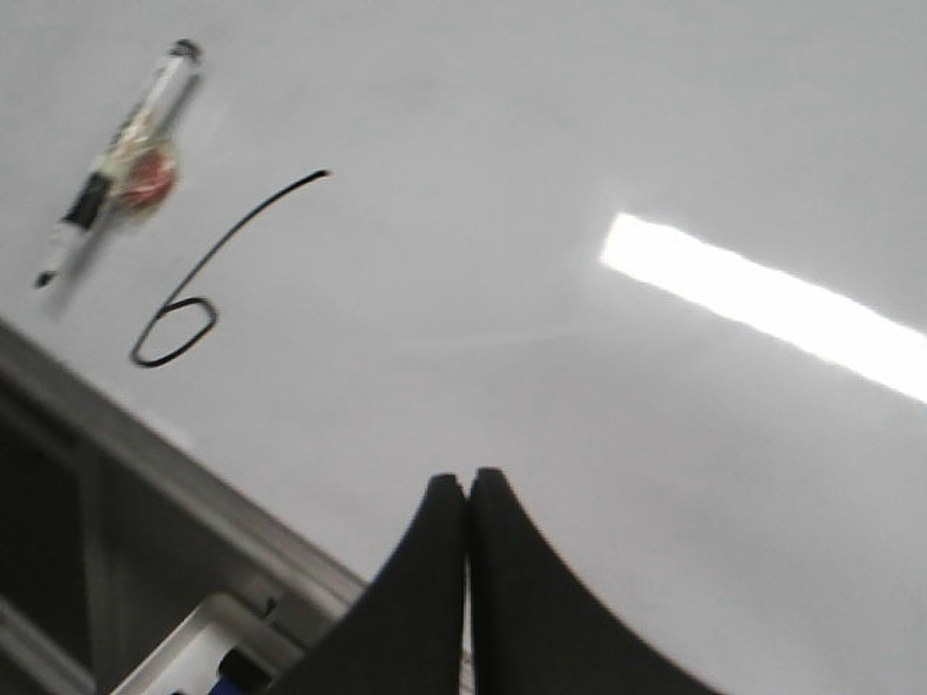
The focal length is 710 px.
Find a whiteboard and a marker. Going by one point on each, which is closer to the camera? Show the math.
Whiteboard: at (426, 319), depth: about 33.0 cm
Marker: at (147, 122), depth: about 36.7 cm
Comparison: 33.0 < 36.7
Answer: whiteboard
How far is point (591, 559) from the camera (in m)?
0.290
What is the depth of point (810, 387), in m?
0.293
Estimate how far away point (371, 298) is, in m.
0.337
